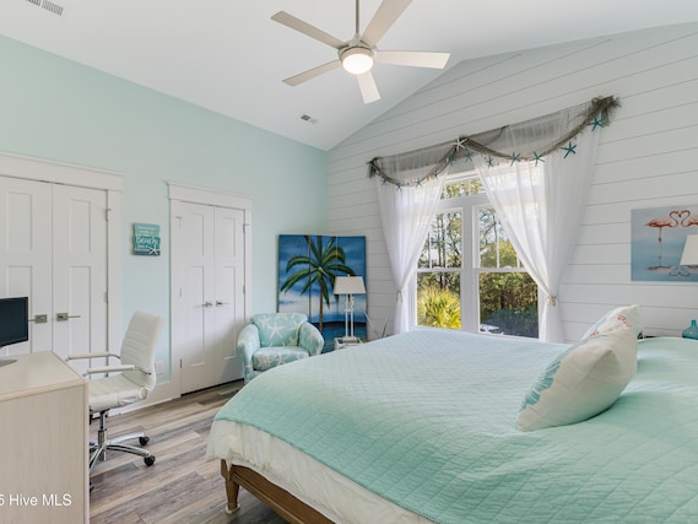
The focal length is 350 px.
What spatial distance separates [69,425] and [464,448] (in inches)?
73.2

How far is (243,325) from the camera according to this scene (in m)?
4.24

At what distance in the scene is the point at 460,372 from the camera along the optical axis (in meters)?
1.89

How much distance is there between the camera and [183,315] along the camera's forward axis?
3709mm

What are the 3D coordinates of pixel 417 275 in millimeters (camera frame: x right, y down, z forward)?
(866, 170, 4363)

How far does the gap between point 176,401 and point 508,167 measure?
412cm

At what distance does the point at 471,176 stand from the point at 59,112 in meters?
3.94

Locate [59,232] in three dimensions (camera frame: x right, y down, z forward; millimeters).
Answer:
(-2462, -251, 2976)

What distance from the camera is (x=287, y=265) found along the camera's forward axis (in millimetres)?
4531

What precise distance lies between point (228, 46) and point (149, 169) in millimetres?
1422

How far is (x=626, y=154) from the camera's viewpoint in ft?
9.40

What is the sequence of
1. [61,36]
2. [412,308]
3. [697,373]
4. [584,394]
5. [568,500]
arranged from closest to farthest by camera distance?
[568,500] < [584,394] < [697,373] < [61,36] < [412,308]

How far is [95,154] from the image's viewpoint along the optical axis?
10.4 feet

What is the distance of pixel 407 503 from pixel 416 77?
4.15 m

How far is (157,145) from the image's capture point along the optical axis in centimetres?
356

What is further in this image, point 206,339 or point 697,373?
point 206,339

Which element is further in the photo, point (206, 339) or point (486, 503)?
point (206, 339)

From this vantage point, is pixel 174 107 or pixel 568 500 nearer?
pixel 568 500

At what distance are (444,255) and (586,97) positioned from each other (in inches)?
78.8

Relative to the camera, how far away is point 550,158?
319cm

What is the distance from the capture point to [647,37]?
9.17ft

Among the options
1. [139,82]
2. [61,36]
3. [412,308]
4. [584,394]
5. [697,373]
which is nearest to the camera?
[584,394]

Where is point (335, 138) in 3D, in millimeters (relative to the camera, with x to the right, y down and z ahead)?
(-190, -1754, 4916)
